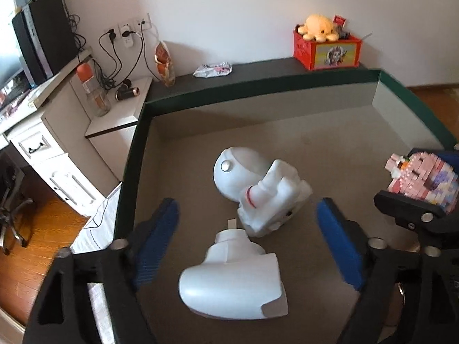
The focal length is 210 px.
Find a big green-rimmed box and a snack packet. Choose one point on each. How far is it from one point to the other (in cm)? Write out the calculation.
Big green-rimmed box: at (132, 158), depth: about 14.6 cm
Snack packet: at (213, 70), depth: about 101.3 cm
Offset in the image plane: about 38.3 cm
Depth offset = 101.3 - 14.6 = 86.7 cm
Distance = sqrt(offset in the image plane^2 + depth offset^2) = sqrt(38.3^2 + 86.7^2) = 94.8 cm
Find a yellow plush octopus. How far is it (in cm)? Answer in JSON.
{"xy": [319, 27], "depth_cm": 85.0}
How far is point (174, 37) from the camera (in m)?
0.933
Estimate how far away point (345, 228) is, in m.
0.080
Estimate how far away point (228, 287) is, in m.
0.082
